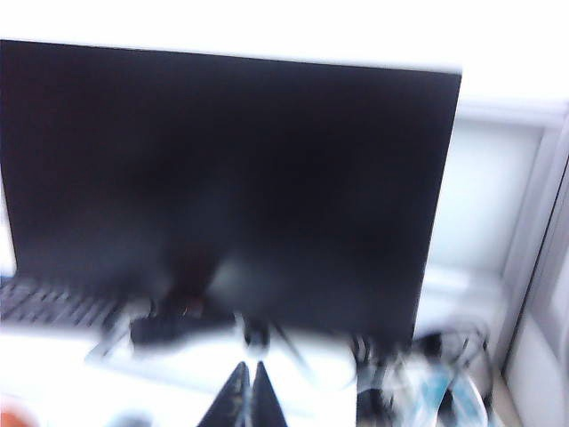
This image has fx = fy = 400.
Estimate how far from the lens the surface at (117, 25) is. About 57 centimetres.
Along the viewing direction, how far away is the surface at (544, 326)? Somewhere near 56 centimetres.
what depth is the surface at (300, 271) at Roughly 48 centimetres.
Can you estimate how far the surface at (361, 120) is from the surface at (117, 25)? roughly 39 centimetres
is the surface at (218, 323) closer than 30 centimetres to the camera No
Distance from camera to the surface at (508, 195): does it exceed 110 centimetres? No
